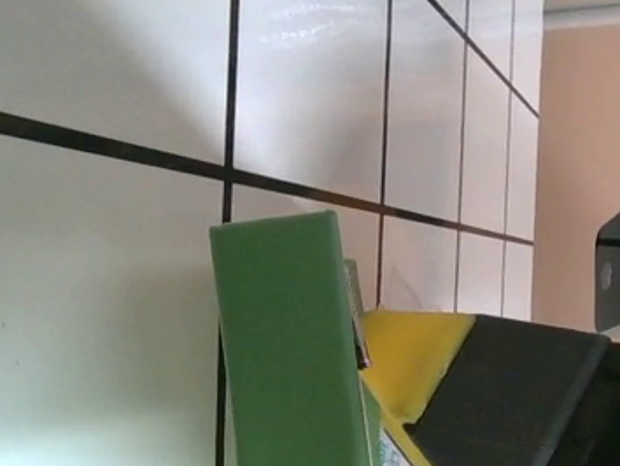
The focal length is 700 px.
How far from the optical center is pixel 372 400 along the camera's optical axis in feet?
0.640

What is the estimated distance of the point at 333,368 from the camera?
8.9 cm

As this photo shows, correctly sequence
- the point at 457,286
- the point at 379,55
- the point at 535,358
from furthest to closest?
the point at 457,286
the point at 379,55
the point at 535,358

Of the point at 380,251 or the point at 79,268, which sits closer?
the point at 79,268

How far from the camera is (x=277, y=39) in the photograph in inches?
8.22

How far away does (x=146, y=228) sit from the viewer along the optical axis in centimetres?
16.2

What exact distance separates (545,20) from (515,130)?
19.5 centimetres

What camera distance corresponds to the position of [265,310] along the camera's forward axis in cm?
9.0

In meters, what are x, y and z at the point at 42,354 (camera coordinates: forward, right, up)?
(0.138, -0.050, -0.023)

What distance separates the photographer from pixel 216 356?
0.184m

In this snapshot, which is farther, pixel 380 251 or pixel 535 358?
pixel 380 251

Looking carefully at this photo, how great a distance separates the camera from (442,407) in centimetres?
17.0

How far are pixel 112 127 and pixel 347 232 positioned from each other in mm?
111

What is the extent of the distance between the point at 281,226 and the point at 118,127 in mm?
78

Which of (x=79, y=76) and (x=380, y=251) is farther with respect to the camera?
(x=380, y=251)

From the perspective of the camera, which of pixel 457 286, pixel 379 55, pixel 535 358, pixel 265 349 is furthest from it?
pixel 457 286

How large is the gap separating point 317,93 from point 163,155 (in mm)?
78

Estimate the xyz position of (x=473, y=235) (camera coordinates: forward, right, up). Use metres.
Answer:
(0.385, 0.093, -0.001)

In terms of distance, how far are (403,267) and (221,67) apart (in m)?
0.139

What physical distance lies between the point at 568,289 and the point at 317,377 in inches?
21.41

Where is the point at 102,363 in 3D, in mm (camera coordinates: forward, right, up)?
(150, -43, -28)

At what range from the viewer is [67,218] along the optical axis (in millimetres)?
143

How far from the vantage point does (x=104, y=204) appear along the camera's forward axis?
15.2cm
